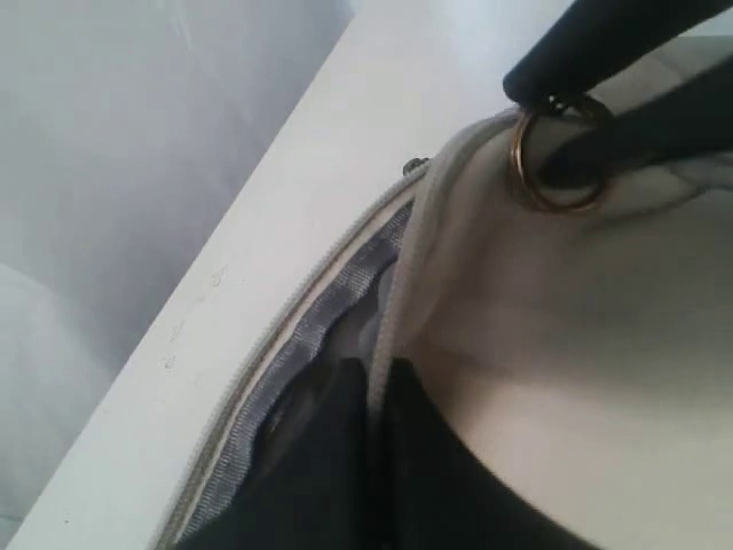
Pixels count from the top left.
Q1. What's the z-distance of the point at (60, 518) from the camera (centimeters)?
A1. 40.2

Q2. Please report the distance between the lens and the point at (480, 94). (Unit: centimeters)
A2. 46.8

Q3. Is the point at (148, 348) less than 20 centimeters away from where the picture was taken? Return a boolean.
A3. False

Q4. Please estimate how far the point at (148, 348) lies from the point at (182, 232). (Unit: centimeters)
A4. 11.1

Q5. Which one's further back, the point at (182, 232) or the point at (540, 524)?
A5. point at (182, 232)

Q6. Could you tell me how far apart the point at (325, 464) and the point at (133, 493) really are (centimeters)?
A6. 37.2

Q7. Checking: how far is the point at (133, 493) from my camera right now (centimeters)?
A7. 38.9

